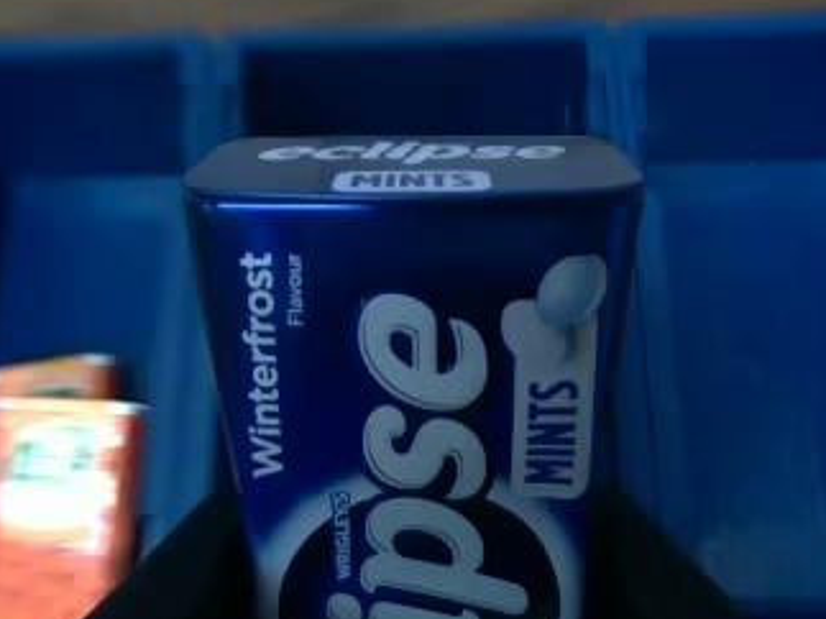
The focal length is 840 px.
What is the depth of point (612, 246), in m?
0.063
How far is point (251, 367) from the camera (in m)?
0.066
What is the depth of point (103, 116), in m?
0.243
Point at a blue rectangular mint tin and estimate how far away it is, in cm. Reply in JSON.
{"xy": [418, 259], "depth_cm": 6.3}
